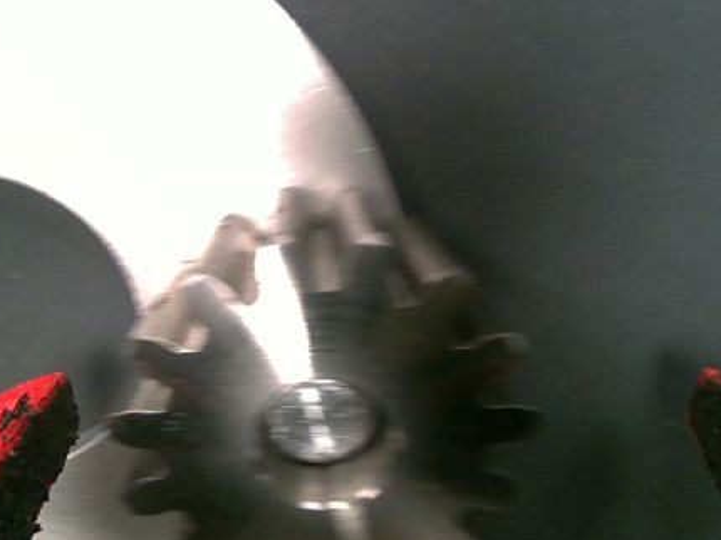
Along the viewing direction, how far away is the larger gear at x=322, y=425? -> 3.2 in
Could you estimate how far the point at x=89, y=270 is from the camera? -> 4.2 in
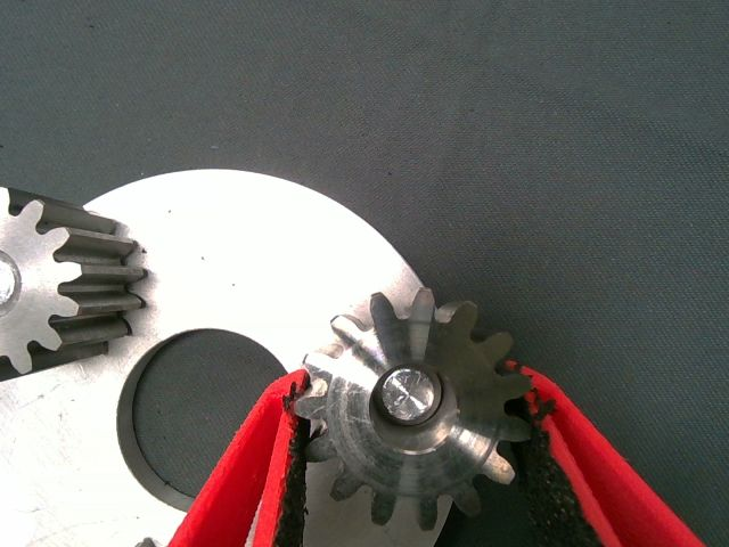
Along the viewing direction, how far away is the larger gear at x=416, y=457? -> 3.0 in
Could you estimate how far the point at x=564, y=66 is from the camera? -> 5.1 in
